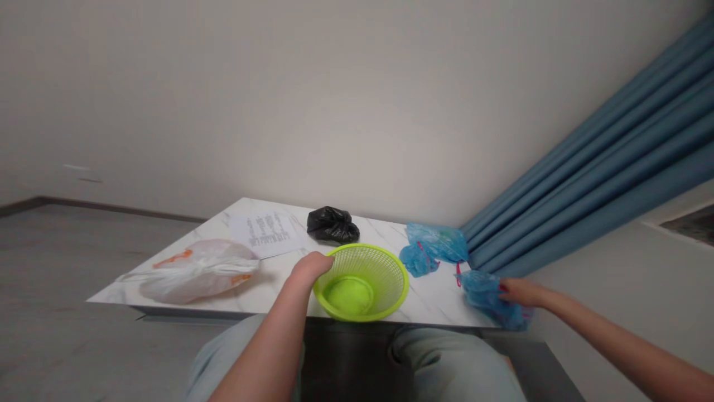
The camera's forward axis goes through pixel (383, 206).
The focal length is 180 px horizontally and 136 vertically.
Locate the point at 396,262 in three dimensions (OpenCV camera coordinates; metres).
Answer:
(0.040, 0.233, 0.551)

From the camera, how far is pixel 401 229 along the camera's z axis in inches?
39.35

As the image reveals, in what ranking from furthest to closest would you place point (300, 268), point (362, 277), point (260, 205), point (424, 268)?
point (260, 205), point (424, 268), point (362, 277), point (300, 268)

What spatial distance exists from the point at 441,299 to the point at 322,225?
61.1cm

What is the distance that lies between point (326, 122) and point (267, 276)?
189.5 centimetres

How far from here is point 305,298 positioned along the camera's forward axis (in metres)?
0.308

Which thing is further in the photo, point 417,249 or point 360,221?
point 360,221

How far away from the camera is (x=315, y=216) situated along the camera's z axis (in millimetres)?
706

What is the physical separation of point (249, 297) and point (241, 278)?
0.133m

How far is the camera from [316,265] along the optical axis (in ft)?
1.176

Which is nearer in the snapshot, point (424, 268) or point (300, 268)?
point (300, 268)

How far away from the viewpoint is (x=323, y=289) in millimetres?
591

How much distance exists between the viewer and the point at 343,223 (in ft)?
2.440

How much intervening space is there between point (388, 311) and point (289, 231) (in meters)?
0.588

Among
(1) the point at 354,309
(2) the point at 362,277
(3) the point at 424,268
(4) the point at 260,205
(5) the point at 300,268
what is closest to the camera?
(5) the point at 300,268

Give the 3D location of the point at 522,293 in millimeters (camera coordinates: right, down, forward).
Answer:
(283, 236, 358)

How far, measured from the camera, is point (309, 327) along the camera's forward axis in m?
0.588

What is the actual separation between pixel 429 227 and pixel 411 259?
0.824 feet

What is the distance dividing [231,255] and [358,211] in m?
1.267

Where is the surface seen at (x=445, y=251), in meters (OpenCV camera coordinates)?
(0.303, 0.291, 0.856)

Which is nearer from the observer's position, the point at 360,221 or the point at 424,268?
the point at 424,268

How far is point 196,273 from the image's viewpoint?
373mm

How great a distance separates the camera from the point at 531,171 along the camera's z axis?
0.742 m
